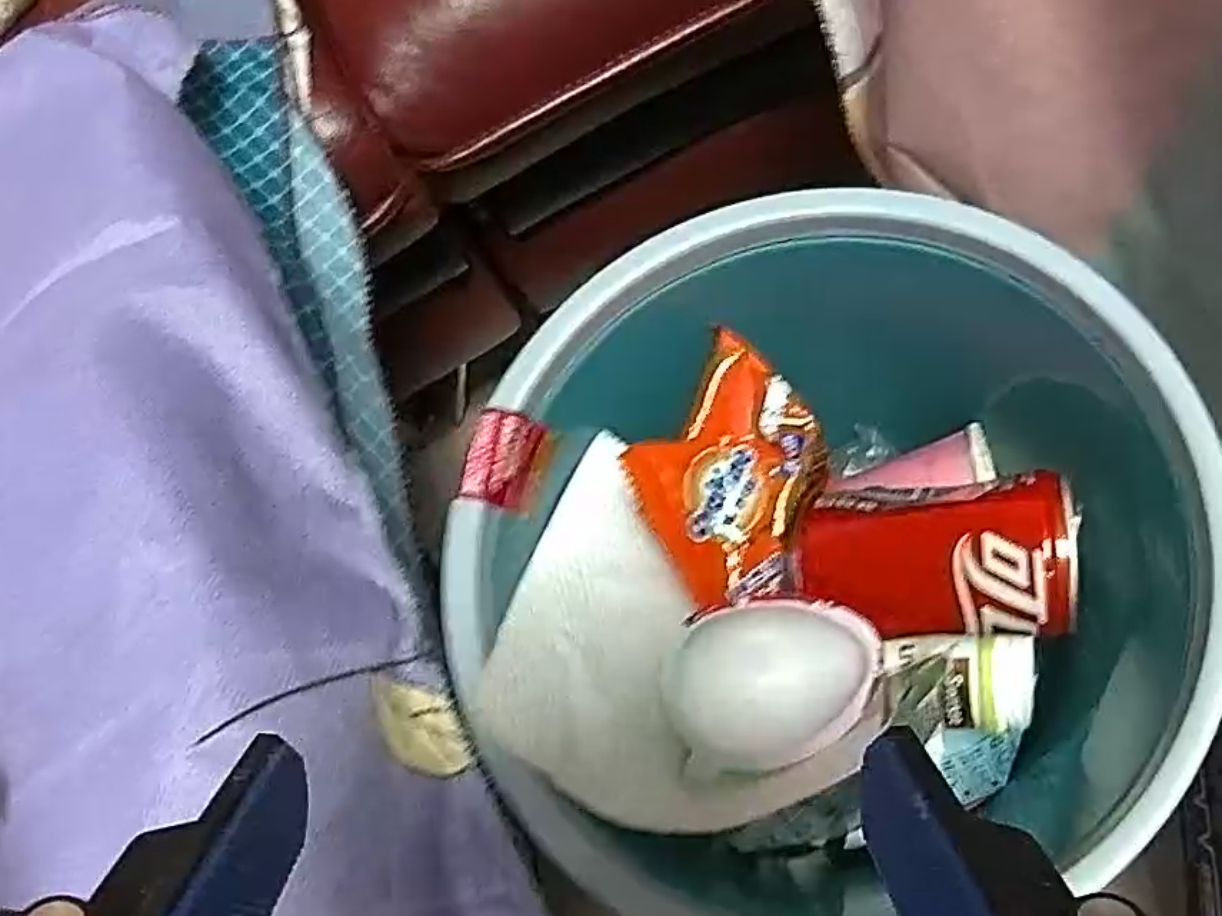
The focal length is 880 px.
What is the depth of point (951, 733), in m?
0.31
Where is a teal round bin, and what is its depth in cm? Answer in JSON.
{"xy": [1189, 512], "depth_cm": 21.0}
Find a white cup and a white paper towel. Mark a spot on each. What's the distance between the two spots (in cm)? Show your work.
White cup: pixel (763, 690), depth ≈ 25.9 cm
White paper towel: pixel (582, 639), depth ≈ 26.8 cm
Offset across the image ≈ 5.7 cm
Depth offset = 26.8 − 25.9 = 0.9 cm
Total distance = √(offset across the image² + depth offset²) = √(5.7² + 0.9²) = 5.8 cm
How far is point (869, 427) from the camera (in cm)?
38.3
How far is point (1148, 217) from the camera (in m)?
0.23
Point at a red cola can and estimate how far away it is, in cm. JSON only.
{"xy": [956, 555], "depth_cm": 25.2}
